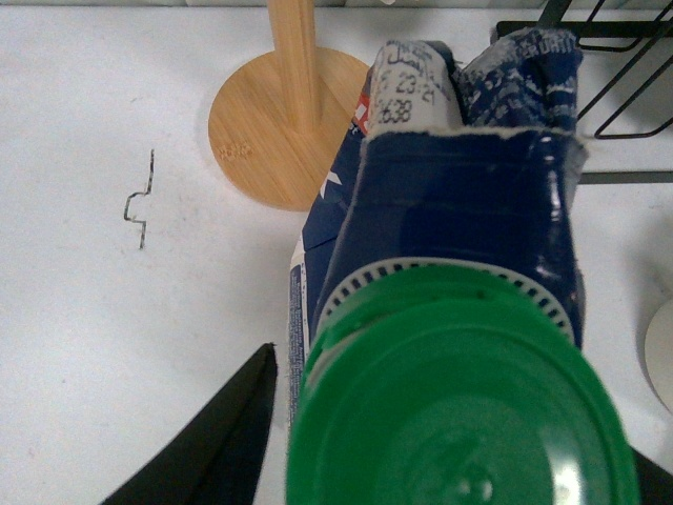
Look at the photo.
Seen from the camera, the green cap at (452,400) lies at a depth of 5.5 cm.
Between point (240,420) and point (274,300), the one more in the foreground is point (240,420).
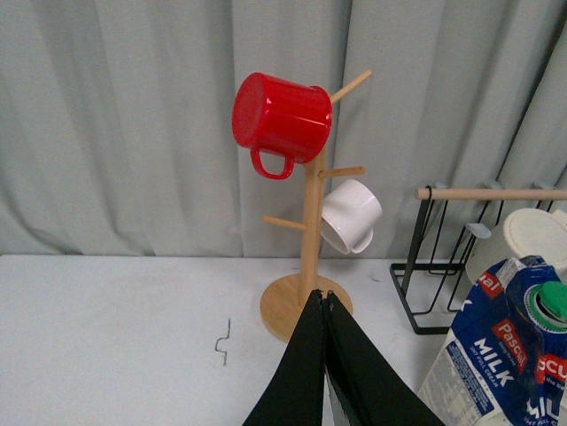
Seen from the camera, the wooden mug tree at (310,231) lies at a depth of 39.8 cm.
